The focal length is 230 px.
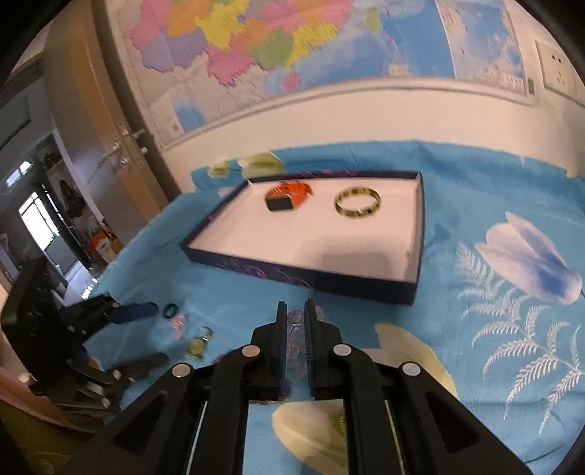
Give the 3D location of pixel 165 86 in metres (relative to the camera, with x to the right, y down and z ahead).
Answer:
(-0.347, -0.451, 0.404)

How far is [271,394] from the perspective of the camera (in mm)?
67

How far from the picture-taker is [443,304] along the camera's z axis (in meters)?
0.15

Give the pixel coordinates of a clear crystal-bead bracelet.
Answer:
(294,338)

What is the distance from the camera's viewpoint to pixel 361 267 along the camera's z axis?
0.21 metres

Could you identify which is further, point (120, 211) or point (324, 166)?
point (120, 211)

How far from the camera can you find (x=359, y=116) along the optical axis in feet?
1.04

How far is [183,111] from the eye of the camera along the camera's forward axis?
0.45 m

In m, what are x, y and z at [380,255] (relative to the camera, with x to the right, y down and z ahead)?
(0.087, 0.002, 0.214)

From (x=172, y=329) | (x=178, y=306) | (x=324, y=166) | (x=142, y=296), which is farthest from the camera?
(x=324, y=166)

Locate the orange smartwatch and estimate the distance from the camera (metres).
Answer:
[287,197], 0.308 metres

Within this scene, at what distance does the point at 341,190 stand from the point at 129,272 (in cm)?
41.2

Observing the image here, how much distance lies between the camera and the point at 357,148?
1.128ft

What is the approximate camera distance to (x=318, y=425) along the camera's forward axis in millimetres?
120

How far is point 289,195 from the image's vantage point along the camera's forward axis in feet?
1.01

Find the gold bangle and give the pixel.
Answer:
(358, 202)

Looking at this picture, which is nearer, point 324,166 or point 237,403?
point 237,403

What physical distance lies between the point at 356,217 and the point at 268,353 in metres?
0.22

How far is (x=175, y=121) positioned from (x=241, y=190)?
366 mm

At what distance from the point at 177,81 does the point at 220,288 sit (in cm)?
53.8
